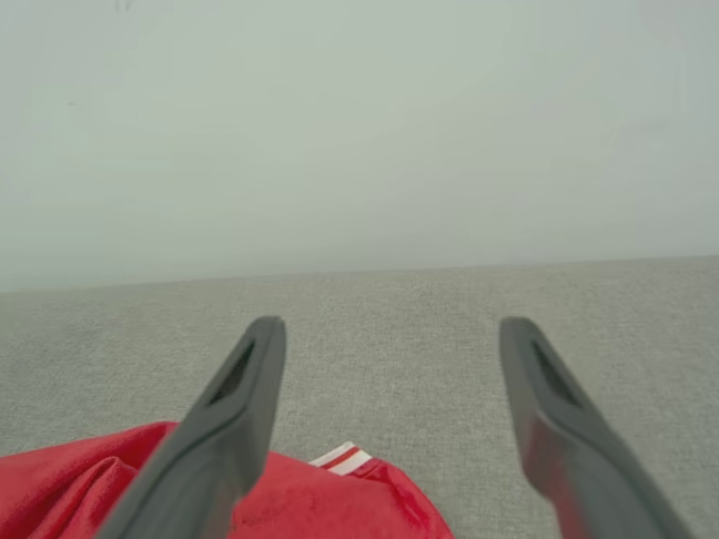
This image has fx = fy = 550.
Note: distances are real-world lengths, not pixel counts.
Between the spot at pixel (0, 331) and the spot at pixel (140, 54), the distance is 0.325 meters.
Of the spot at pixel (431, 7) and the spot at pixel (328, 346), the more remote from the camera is the spot at pixel (431, 7).
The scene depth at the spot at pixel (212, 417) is 0.080 meters.
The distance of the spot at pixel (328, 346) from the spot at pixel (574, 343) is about 0.171 meters.
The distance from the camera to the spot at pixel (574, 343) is 0.358 meters.
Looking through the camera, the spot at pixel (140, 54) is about 0.617 meters away.
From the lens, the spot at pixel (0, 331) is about 0.511 meters away.
